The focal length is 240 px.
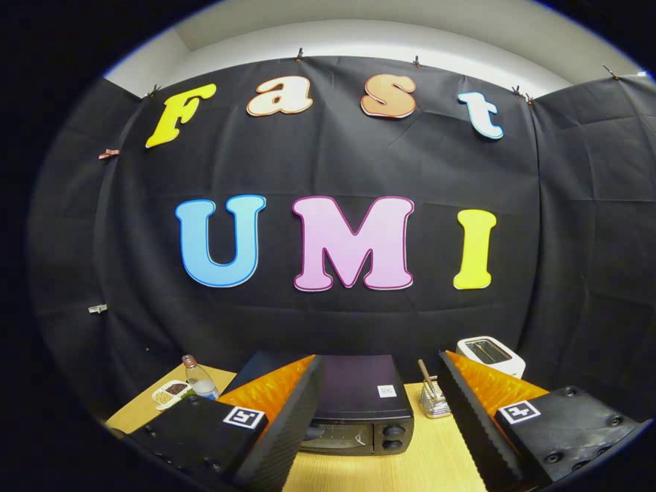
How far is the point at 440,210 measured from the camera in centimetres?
72.7

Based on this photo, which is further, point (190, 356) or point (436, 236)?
point (436, 236)

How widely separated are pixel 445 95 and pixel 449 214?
572 mm

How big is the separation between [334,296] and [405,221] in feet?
1.161

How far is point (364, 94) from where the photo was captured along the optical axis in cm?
70.7

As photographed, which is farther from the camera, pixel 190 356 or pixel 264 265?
pixel 264 265

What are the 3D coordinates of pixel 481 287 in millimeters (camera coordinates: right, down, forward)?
(544, 171, 734)

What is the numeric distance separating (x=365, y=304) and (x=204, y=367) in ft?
2.239

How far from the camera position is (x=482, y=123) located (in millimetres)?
693

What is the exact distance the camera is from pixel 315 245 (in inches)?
29.75

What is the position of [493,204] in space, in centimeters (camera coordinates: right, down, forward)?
(58.2, -18.6, 71.7)

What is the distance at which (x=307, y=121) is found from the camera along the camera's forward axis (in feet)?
2.400

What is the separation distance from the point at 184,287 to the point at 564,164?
1.579 m

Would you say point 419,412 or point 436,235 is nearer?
point 419,412

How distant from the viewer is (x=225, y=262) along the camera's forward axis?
780mm

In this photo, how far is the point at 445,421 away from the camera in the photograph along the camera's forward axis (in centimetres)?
36.0

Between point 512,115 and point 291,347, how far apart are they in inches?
55.68

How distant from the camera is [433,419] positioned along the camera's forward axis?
38.1 centimetres

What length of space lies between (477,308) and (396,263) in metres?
0.379

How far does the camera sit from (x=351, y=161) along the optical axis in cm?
72.9

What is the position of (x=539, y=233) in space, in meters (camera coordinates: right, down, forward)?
(0.845, -0.074, 0.714)
